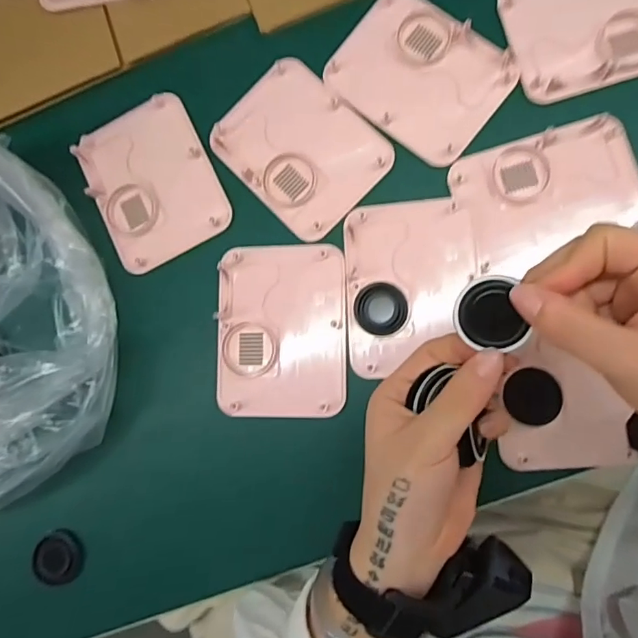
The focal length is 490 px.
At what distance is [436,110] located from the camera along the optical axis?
13.86 inches

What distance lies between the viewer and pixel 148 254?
0.397 meters

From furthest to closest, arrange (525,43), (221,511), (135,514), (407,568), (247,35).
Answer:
1. (221,511)
2. (135,514)
3. (247,35)
4. (525,43)
5. (407,568)

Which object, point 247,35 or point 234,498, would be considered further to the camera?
point 234,498

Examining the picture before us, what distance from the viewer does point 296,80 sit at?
0.375 metres

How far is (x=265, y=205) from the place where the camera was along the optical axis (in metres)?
0.377

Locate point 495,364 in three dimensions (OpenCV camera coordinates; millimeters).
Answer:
(85, 21, 228)

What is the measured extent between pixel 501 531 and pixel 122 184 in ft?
1.460

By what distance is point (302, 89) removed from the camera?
1.229ft

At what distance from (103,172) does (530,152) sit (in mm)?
334

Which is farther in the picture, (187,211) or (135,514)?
(135,514)

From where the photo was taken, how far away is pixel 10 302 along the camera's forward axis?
40.0 cm

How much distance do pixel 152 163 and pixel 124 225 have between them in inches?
2.15

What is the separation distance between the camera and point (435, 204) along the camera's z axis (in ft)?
1.141

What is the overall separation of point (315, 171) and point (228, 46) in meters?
0.126

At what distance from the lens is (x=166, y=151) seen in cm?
39.8

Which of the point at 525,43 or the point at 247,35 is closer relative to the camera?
the point at 525,43

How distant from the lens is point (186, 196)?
1.285 ft

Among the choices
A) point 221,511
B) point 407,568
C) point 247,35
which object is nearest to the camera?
point 407,568

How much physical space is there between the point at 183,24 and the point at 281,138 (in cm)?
13.1

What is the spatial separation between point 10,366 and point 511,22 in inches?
17.29

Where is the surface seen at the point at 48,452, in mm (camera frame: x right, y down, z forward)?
(-184, 91, 364)

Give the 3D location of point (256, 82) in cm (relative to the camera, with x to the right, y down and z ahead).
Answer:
(-4.7, -18.7, 38.1)
